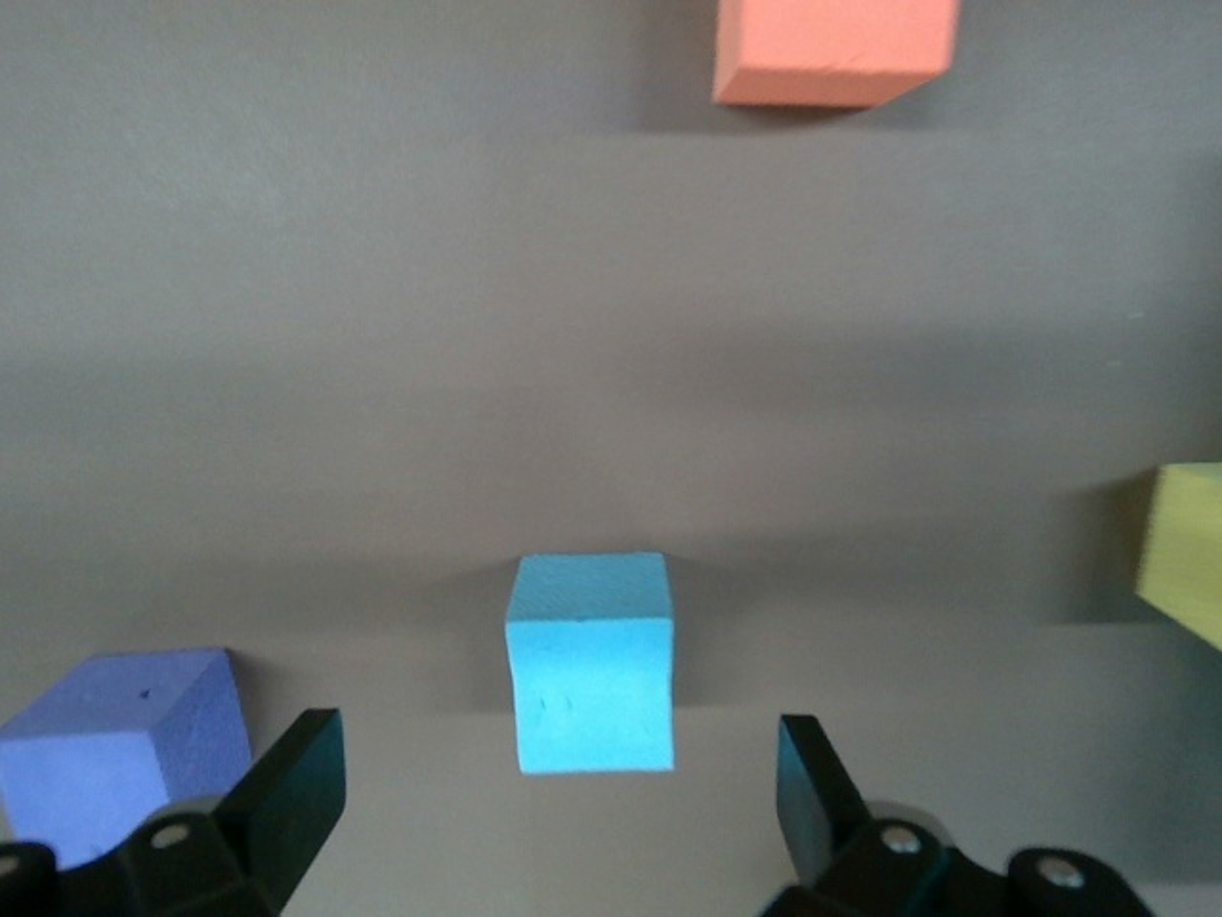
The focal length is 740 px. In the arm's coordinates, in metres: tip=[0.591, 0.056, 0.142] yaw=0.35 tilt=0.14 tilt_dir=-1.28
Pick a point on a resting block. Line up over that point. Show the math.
Resting block: at (592, 616)
Spot straight below the gripper: (588, 515)
Offset right in the picture ≈ 0.003 m
Offset up in the picture ≈ -0.019 m
Picture right, in the arm's axes = (cos(yaw), sin(yaw)) = (cos(0.35), sin(0.35)) = (0.939, 0.343)
Picture up, in the arm's axes = (-sin(yaw), cos(yaw)) = (-0.343, 0.939)
Move = offset right × picture right + offset up × picture up = 0.003 × (0.939, 0.343) + (-0.019) × (-0.343, 0.939) = (0.009, -0.017) m
Goal = tip + move = (0.591, 0.056) + (0.009, -0.017) = (0.600, 0.039) m
Length of the move = √(0.009² + (-0.017)²) = 0.019 m
Lined up before the move (within 0.02 m)? 0.019 < 0.02, so yes
